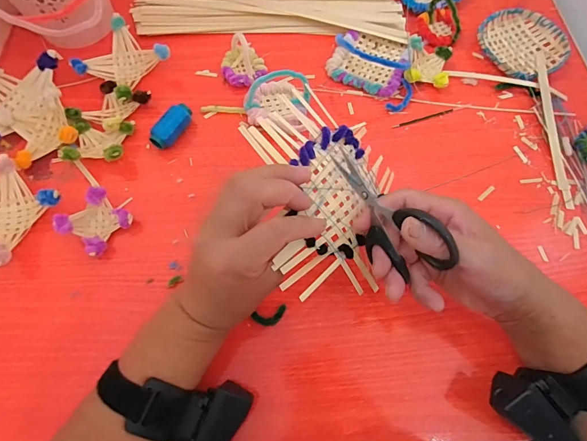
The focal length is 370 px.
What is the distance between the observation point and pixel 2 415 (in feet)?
1.05

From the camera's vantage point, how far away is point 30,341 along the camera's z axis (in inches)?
13.62

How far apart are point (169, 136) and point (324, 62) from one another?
212mm

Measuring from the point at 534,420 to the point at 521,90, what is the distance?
37.9 centimetres

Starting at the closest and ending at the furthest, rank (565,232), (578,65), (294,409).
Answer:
(294,409) → (565,232) → (578,65)

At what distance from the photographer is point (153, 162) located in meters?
0.42

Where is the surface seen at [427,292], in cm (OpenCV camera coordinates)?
(10.3, 5.5, 28.0)

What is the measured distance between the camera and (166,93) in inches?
17.88

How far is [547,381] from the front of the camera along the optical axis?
279 mm

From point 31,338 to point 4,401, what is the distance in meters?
0.05

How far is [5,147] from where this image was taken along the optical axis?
423 mm

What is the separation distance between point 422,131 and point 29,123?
0.45m

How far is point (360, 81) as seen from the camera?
448 mm

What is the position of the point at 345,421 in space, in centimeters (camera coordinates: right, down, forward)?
(4.5, 17.3, 32.0)

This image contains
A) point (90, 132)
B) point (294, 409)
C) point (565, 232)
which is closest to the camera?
point (294, 409)

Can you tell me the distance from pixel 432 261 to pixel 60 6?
1.563 ft

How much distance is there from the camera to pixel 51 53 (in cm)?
43.2

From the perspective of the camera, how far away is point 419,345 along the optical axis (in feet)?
1.12

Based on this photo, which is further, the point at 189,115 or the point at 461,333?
the point at 189,115

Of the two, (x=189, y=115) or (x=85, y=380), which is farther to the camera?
(x=189, y=115)

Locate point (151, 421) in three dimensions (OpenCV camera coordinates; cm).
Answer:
(-9.8, 13.9, 26.1)

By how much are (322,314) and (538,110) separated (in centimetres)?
35.2

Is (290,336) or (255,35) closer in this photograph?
(290,336)
